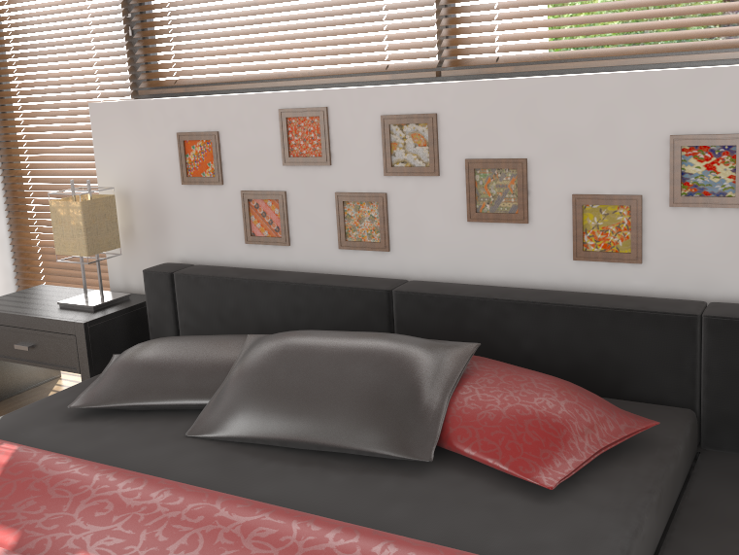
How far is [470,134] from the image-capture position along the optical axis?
269 cm

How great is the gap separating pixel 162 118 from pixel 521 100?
4.74 feet

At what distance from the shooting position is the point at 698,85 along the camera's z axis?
233 cm

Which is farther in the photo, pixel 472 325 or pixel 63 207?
pixel 63 207

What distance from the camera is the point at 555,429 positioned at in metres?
2.02

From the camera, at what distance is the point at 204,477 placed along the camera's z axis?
6.87 feet

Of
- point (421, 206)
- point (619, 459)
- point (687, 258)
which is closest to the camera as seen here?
point (619, 459)

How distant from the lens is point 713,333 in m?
2.29

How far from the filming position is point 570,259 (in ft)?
8.61

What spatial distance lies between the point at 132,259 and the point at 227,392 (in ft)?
4.53

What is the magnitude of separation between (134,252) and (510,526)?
2219mm

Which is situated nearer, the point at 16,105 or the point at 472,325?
the point at 472,325

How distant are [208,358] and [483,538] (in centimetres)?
112

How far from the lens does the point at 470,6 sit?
2.89 meters

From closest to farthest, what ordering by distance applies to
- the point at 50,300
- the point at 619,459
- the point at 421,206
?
1. the point at 619,459
2. the point at 421,206
3. the point at 50,300

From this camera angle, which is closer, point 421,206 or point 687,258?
point 687,258

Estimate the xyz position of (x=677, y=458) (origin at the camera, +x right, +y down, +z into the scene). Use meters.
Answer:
(0.74, 0.43, 2.10)

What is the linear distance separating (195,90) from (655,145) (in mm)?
1909

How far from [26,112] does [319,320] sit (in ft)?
6.92

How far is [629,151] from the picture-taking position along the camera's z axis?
246cm

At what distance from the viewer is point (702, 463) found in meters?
2.30

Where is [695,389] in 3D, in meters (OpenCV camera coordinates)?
(0.87, 0.30, 2.35)

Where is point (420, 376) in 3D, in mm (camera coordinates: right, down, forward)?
(129, 249, 2187)
